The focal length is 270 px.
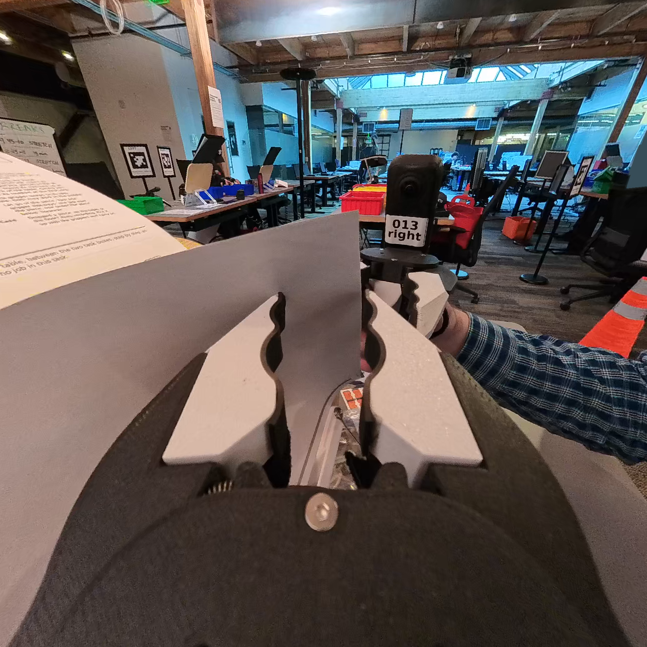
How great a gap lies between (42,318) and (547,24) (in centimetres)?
768.8

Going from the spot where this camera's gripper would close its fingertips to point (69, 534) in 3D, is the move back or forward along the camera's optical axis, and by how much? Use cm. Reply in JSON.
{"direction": "back", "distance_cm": 10.2}

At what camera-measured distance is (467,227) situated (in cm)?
192.9

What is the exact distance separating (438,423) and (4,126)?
1.87m

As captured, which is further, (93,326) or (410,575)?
(93,326)

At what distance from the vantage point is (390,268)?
24.0cm

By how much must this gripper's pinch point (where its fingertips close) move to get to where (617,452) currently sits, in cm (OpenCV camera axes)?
(32.3, 15.7, 14.7)

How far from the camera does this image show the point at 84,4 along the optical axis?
347.2 cm

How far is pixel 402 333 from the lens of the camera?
0.10 m

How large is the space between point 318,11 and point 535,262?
3918 millimetres

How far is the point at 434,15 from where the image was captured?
2969 millimetres

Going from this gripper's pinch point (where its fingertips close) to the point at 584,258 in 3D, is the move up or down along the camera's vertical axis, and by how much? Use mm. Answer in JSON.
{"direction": "up", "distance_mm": 522}

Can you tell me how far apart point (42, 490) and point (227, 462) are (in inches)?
4.72

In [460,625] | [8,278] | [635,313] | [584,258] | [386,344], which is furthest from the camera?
[584,258]

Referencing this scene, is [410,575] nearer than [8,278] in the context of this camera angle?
Yes

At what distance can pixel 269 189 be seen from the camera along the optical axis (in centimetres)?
357.7

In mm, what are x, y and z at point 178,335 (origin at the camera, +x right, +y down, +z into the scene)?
(-72, 6, 134)

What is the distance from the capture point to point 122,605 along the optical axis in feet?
0.13

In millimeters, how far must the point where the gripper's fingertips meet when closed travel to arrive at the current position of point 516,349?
254

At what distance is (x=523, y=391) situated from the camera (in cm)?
29.5

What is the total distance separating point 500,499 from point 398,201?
9.61 inches

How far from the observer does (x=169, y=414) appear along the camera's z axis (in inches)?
2.82

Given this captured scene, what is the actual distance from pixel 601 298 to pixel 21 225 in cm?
347.8

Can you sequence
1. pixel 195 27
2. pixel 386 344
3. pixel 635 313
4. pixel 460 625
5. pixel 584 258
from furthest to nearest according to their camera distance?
1. pixel 195 27
2. pixel 584 258
3. pixel 635 313
4. pixel 386 344
5. pixel 460 625

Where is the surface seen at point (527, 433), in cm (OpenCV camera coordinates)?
(32.7, 17.7, 43.5)

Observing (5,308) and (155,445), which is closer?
(155,445)

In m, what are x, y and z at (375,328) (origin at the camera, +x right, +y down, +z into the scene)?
(0.020, 0.002, 0.104)
